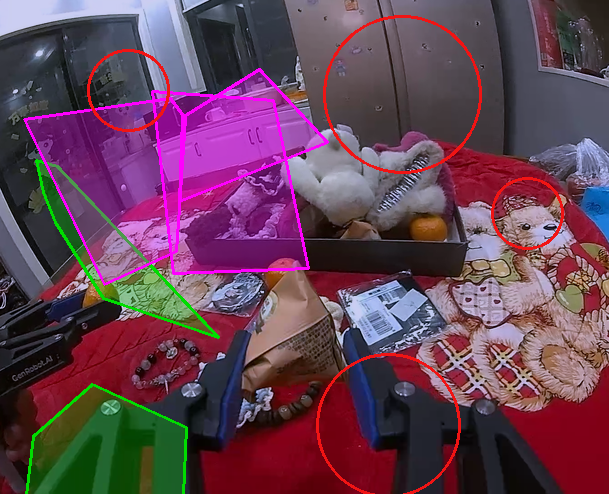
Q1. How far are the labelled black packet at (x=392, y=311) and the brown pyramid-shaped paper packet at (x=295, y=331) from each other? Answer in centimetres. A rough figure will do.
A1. roughly 14cm

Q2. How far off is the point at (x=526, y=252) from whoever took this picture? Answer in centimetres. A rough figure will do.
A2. 24cm or so.

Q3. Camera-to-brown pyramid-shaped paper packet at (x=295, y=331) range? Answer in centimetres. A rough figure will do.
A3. It's about 9cm away.

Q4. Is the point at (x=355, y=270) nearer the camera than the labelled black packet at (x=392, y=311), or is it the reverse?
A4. The labelled black packet at (x=392, y=311) is in front.

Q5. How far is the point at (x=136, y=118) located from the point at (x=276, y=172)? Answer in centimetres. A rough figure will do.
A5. My estimate is 222cm.

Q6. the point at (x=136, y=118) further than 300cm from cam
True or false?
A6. false

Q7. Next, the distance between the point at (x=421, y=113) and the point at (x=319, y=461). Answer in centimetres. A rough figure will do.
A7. My estimate is 126cm.

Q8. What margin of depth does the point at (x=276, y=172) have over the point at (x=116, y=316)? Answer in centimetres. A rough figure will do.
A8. I'd say 16cm.

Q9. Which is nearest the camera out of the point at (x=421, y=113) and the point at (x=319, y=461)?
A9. The point at (x=319, y=461) is nearer the lens.

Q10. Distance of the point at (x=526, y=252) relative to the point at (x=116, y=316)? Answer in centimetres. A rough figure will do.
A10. I'd say 40cm.

